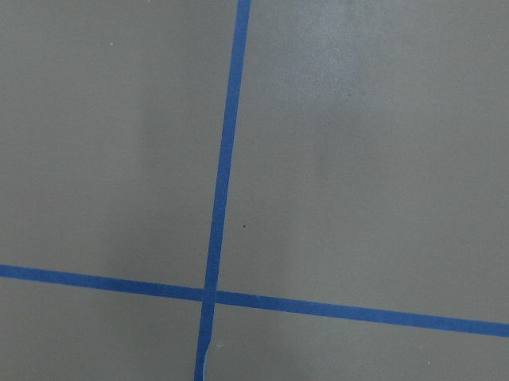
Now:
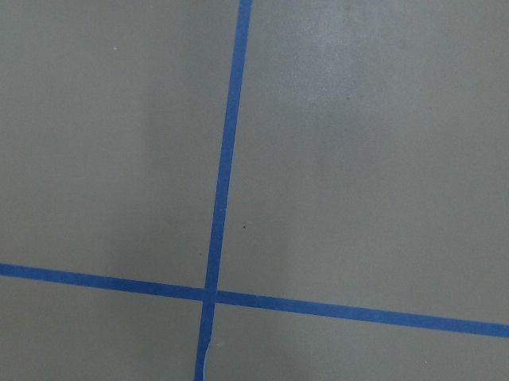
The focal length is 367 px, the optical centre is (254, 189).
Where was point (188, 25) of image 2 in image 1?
[186, 20]
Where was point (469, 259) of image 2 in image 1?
[473, 258]
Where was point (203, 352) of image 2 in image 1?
[202, 353]
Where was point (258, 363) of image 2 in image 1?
[258, 365]
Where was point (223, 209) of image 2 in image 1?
[223, 208]
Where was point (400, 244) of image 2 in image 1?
[403, 242]
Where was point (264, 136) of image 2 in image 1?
[264, 134]
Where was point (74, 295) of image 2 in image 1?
[71, 296]
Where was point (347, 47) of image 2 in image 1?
[348, 42]
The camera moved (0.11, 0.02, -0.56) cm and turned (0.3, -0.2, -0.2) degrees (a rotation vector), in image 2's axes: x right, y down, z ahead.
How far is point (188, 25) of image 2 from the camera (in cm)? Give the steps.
Same point in image 1: (186, 20)
Lens distortion: small
Corrected for the turn = (186, 20) rotated by (-0.3, 0.2, 0.2) degrees = (188, 22)
Shift in y = 22 - 25 = -3 px, too small to triangulate
Estimated depth ~ 30.1 cm
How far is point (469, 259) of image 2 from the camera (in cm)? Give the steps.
Same point in image 1: (473, 258)
Lens distortion: small
Corrected for the turn = (473, 258) rotated by (-0.3, 0.2, 0.2) degrees = (475, 261)
Shift in x = 475 - 469 = 6 px, too small to triangulate
Estimated depth ~ 28.7 cm
